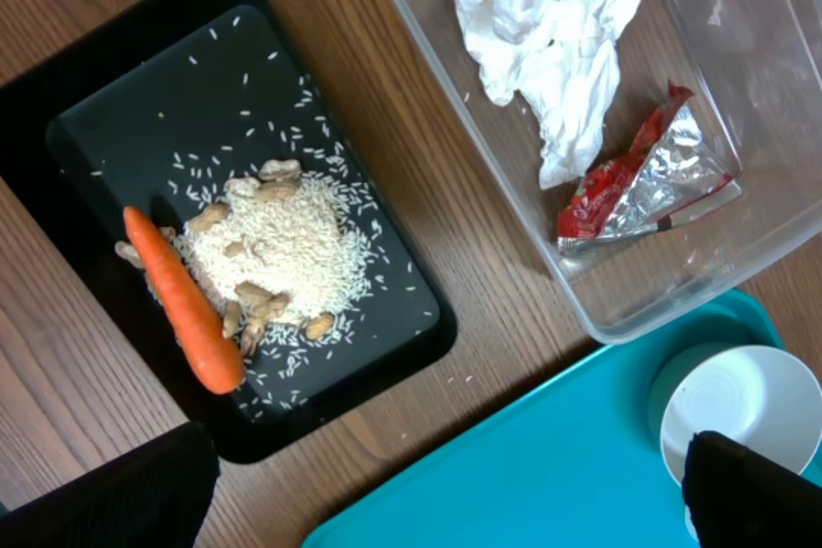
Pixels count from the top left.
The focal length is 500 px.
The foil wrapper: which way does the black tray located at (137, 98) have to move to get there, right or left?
right

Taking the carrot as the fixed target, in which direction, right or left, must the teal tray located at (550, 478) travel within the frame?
left

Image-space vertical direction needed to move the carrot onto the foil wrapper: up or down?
up

